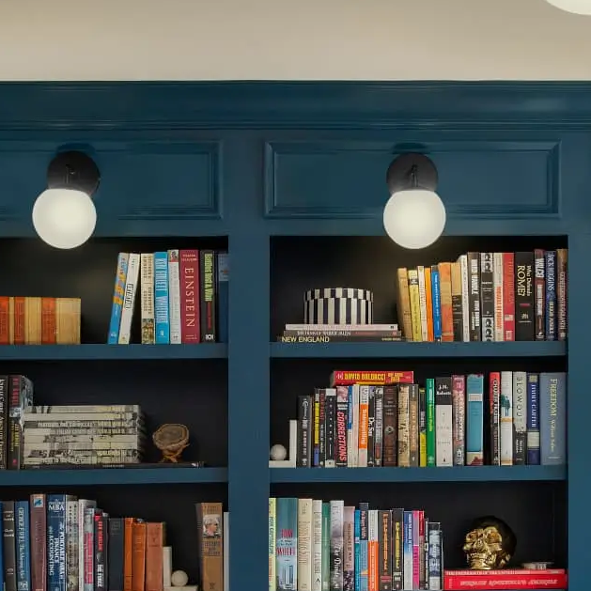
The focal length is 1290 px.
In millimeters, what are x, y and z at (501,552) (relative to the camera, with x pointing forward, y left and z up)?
(3719, -601, -749)

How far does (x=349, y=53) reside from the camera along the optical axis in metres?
3.41

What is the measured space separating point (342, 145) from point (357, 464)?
0.91 m

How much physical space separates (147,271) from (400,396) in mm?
798

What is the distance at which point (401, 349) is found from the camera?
364 cm

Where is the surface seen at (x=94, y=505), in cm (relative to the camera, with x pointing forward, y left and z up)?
(377, 59, -61)

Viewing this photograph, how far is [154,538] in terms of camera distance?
12.0ft

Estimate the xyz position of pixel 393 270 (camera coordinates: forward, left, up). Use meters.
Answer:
(4.03, -0.30, 0.08)

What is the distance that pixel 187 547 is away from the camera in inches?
154

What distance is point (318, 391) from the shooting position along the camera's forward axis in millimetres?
3674

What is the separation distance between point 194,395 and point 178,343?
12.9 inches

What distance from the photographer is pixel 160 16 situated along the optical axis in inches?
124

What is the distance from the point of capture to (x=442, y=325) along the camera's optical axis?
12.1 feet

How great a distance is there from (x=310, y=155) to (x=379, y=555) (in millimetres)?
1153

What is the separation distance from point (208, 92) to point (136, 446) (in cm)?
102

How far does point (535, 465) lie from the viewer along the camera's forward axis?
3.64m

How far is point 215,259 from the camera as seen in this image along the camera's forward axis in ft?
12.2

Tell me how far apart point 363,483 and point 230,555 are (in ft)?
1.73
